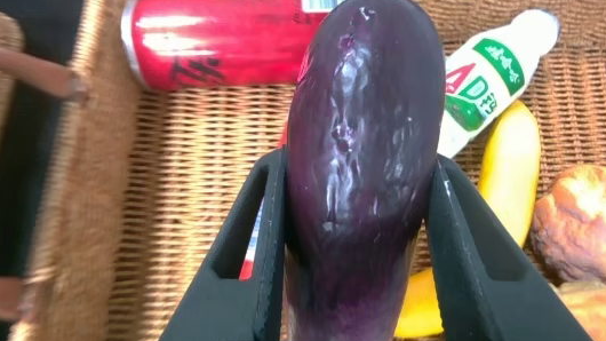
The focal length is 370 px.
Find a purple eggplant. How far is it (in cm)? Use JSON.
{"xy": [369, 92], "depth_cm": 9.1}
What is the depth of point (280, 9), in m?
0.223
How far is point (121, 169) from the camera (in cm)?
23.0
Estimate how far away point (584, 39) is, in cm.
28.6
